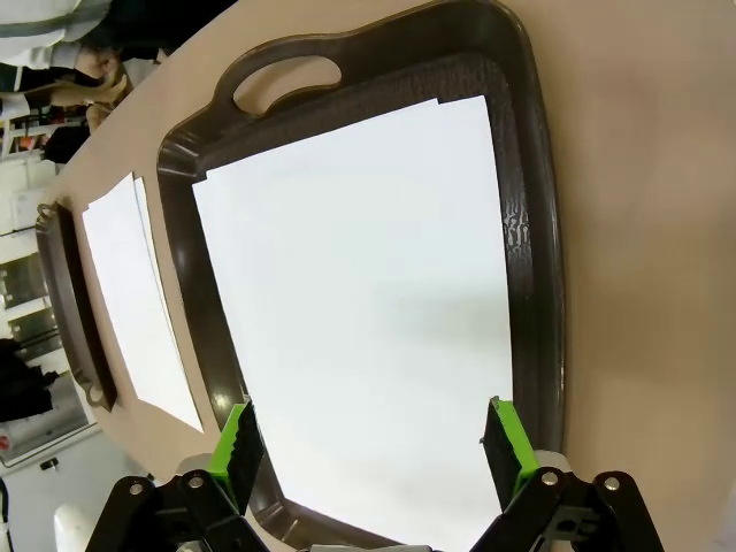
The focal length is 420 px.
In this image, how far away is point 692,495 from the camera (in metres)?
0.148

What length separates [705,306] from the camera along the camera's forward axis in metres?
0.134

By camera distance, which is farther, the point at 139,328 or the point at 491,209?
the point at 139,328

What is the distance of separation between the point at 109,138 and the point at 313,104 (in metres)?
0.343

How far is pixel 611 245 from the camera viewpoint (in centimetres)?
15.5

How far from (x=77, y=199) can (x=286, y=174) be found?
504 mm

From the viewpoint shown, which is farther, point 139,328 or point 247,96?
point 139,328

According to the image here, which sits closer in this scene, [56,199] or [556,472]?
[556,472]

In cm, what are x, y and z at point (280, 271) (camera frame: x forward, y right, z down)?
(26.9, -6.0, -1.1)

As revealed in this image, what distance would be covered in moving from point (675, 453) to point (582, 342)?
0.262ft

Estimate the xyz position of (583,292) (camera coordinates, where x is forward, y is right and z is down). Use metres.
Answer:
(0.166, 0.094, 0.002)

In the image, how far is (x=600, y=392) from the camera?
17.1 cm

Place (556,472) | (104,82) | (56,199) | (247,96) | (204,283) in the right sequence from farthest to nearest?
1. (104,82)
2. (56,199)
3. (204,283)
4. (247,96)
5. (556,472)

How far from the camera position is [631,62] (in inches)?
5.09

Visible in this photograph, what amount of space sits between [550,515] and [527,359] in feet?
0.381

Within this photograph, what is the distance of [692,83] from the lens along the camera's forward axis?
116 mm

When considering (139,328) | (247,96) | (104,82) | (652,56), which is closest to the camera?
(652,56)

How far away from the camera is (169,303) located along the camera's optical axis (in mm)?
395

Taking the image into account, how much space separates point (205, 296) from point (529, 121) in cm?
27.5

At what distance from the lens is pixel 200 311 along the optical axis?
1.058 ft

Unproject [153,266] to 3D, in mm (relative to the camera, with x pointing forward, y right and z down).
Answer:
(397, -230, -23)

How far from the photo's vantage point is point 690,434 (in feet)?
0.480

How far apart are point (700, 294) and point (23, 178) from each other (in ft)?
15.644
